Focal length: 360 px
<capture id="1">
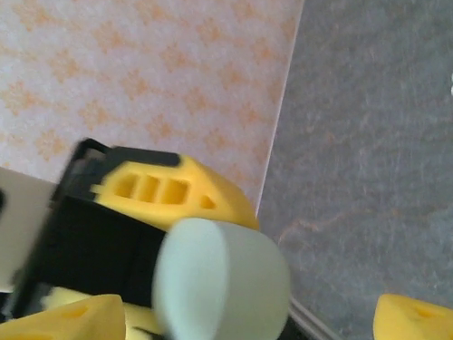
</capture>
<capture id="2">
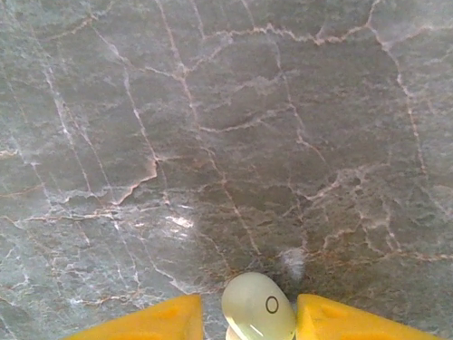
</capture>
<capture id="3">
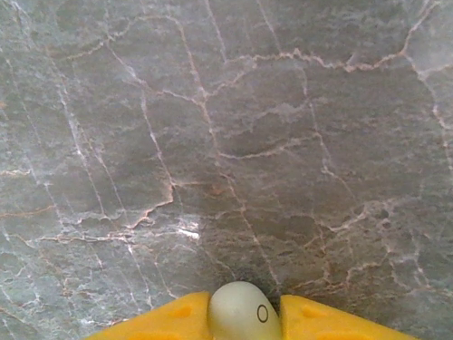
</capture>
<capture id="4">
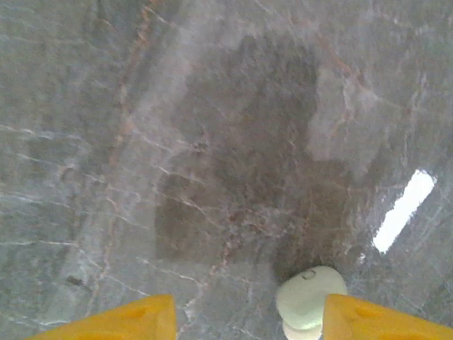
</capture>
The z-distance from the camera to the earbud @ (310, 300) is 10cm.
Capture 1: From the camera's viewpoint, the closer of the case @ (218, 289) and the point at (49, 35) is the case @ (218, 289).
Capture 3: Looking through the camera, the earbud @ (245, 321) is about 8cm away.
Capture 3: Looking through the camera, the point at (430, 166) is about 7cm away.
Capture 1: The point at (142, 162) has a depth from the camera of 14cm.
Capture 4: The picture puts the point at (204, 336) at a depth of 12cm.
